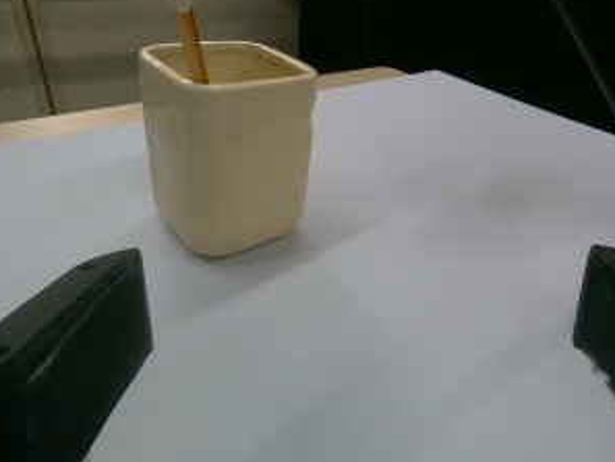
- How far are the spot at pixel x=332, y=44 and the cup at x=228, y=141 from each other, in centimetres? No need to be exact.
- 137 centimetres
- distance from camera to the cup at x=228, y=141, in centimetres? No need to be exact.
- 23 centimetres
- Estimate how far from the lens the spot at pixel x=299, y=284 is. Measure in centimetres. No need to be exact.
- 27 centimetres
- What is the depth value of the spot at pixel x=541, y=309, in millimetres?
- 272 millimetres
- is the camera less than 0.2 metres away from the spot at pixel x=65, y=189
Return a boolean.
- false
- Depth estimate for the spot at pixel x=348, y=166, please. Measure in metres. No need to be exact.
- 0.40 metres
